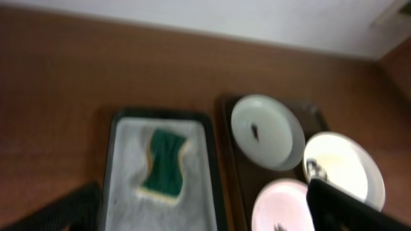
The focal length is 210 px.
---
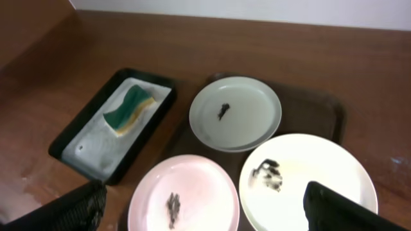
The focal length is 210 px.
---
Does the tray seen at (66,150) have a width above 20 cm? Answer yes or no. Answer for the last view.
Yes
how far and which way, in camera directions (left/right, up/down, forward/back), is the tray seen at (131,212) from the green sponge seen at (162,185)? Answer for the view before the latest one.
4.5 cm to the left; 3.9 cm down; 1.1 cm back
